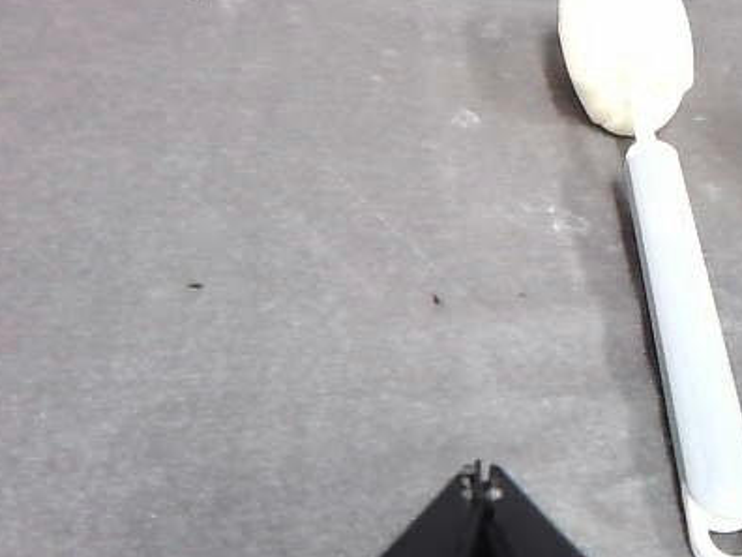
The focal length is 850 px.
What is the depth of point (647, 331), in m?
0.27
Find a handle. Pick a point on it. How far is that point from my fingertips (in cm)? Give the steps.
Where the fingertips would meet: at (480, 495), depth: about 13.3 cm
Handle: at (722, 496), depth: about 21.9 cm
Forward = object depth - fingertip depth = 21.9 - 13.3 = 8.6 cm
Right of the fingertips: about 6.2 cm
Down from the fingertips: about 1.7 cm
Straight-line distance = sqrt(forward^2 + right^2 + down^2) = sqrt(8.6^2 + 6.2^2 + 1.7^2) = 10.7 cm
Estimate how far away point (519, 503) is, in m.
0.12
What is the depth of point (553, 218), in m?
0.31
